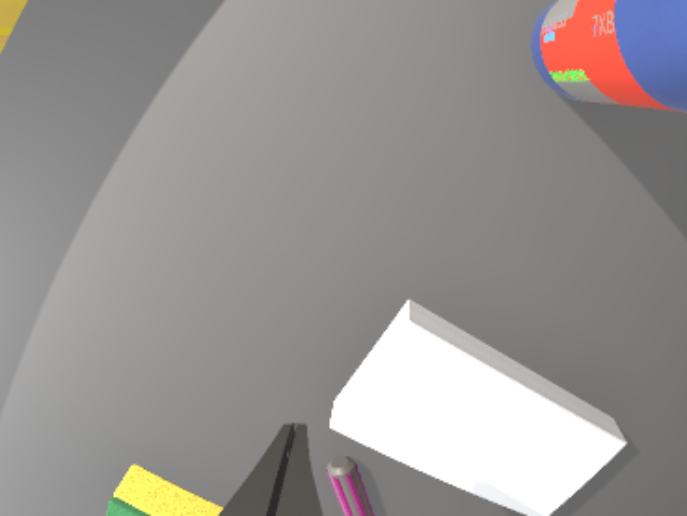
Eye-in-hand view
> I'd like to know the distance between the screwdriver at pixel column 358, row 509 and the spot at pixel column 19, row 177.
0.284 m
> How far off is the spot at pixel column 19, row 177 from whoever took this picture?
0.234 m
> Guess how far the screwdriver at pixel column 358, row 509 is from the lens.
0.265 m
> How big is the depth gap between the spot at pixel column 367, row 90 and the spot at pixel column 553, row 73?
0.031 m
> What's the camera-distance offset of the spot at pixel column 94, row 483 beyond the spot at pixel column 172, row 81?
0.106 m
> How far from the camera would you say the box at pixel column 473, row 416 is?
0.223 m
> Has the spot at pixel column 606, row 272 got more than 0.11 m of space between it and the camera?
yes
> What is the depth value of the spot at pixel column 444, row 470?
0.237 m
